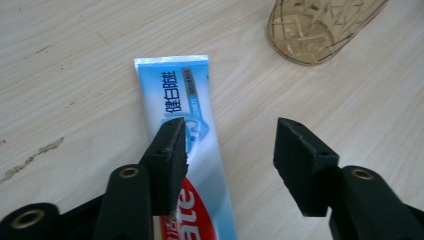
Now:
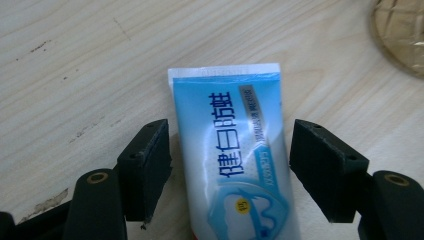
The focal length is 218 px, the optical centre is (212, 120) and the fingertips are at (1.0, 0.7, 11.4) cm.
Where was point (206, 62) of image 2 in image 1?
[161, 57]
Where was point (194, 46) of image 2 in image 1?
[153, 47]
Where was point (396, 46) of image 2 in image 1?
[282, 45]
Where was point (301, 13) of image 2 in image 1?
[224, 27]
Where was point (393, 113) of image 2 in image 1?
[283, 84]
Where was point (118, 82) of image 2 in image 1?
[100, 70]
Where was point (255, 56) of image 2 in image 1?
[193, 53]
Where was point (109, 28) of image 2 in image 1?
[94, 37]
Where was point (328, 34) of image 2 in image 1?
[241, 39]
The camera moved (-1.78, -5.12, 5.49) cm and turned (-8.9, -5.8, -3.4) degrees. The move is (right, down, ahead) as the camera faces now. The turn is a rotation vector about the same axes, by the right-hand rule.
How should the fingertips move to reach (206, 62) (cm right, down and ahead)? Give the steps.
Same point in image 1: (161, 57)
Lens distortion: small
Corrected for the turn = (161, 57) rotated by (8.9, 5.8, 3.4) degrees = (186, 17)
Parallax in y = 17 - 62 = -45 px
Pixels from centre = 17 - 120 = -103 px
Depth = (focal length · move down - pixels from centre · move ahead) / parallax = (218 · (-5.12) - (-103) · 5.49) / (-45) = (-1116.16 - (-565.47)) / (-45) = -550.69 / (-45) = 12.2 cm
Right of the camera = (x - centre x) · depth / focal length = (206 - 212) · 12.2 / 218 = -0.3 cm
Down from the camera = (y - centre y) · depth / focal length = (62 - 120) · 12.2 / 218 = -3.2 cm
Offset = (right, down, depth) - fingertips = (-0.3, -3.2, 12.2) - (1.0, 0.7, 11.4) = (-1.3, -3.9, 0.8) cm
Is that point where the fingertips would close? no
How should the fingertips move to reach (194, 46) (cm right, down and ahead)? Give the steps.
Same point in image 1: (153, 47)
Lens distortion: small
Corrected for the turn = (153, 47) rotated by (8.9, 5.8, 3.4) degrees = (179, 6)
Parallax in y = 6 - 46 = -40 px
Pixels from centre = 6 - 120 = -114 px
Depth = (focal length · move down - pixels from centre · move ahead) / parallax = (218 · (-5.12) - (-114) · 5.49) / (-40) = (-1116.16 - (-625.86)) / (-40) = -490.3 / (-40) = 12.3 cm
Right of the camera = (x - centre x) · depth / focal length = (194 - 212) · 12.3 / 218 = -1.0 cm
Down from the camera = (y - centre y) · depth / focal length = (46 - 120) · 12.3 / 218 = -4.2 cm
Offset = (right, down, depth) - fingertips = (-1.0, -4.2, 12.3) - (1.0, 0.7, 11.4) = (-2.0, -4.9, 0.9) cm
Is that point where the fingertips would close? no
